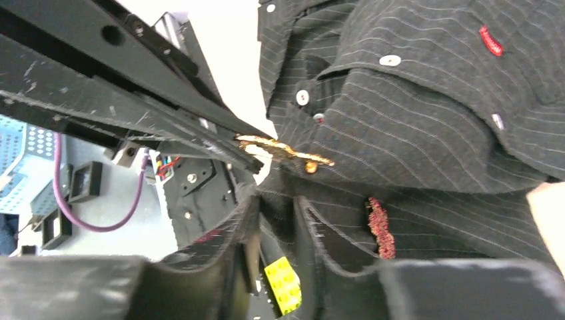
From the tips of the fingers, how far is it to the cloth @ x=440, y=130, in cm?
11.0 cm
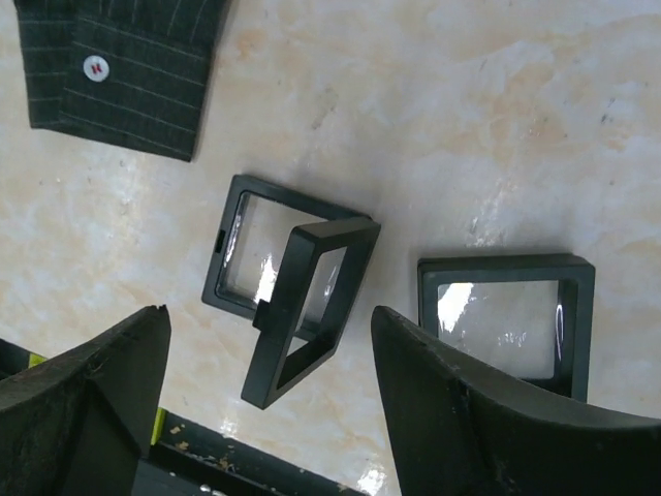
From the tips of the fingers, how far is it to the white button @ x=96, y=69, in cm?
15.1 cm
